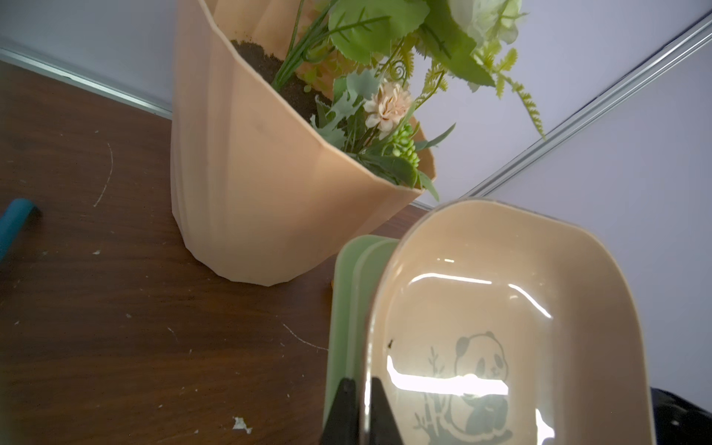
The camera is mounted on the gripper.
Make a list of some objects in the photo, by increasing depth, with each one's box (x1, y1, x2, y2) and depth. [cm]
beige flower pot: [171, 0, 422, 286]; 14.2 cm
artificial flower: [363, 82, 412, 134]; 16.1 cm

